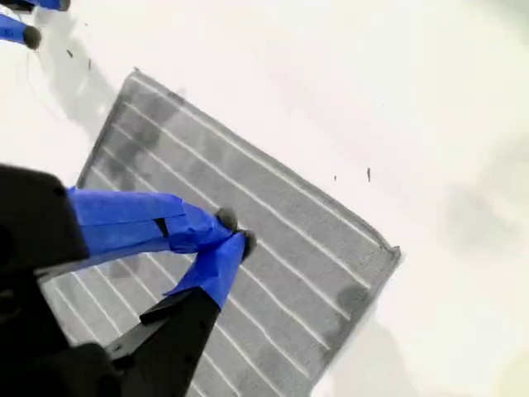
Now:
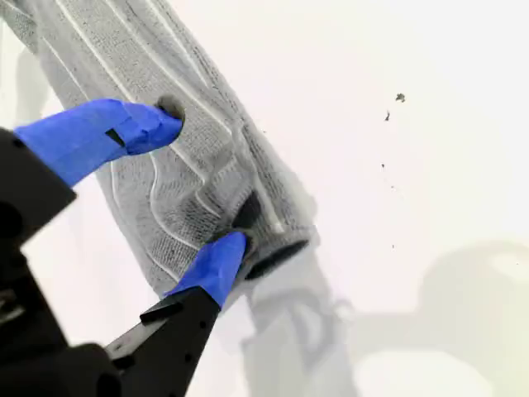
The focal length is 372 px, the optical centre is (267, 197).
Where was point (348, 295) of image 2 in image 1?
out of view
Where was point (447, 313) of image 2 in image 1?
out of view
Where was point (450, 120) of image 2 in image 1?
[325, 287]
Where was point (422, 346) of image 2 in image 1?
out of view
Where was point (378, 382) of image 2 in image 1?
out of view
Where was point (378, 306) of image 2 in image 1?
out of view
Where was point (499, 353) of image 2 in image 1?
out of view
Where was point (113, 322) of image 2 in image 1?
out of view
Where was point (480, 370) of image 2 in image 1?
out of view
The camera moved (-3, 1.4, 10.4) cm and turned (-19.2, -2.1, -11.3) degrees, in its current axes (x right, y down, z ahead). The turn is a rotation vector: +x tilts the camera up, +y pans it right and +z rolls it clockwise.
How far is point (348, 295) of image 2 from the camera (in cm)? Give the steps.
Same point in image 1: out of view, so can't triangulate
Depth ≈ 18.1 cm
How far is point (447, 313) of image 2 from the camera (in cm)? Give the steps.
Same point in image 1: out of view, so can't triangulate
Depth ≈ 15.9 cm
